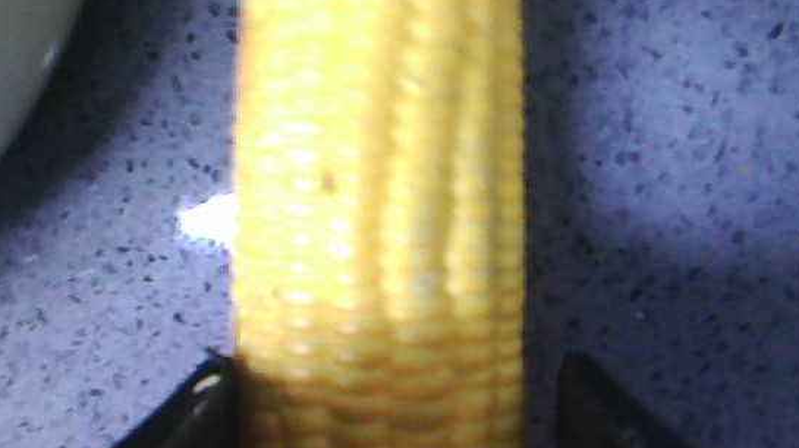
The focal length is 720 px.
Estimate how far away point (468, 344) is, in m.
0.096
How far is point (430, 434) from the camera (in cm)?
9.6
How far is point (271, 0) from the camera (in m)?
0.098
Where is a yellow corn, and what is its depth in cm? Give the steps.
Pixel: (377, 293)
Edges: (239, 229), (522, 227)
Apparent span = sqrt((522 - 239)^2 + (229 - 227)^2) = 283 px
True span: about 4.0 cm
Distance from the camera = focal length * true span / apparent span = 720 * 4.0 / 283 = 10.2 cm
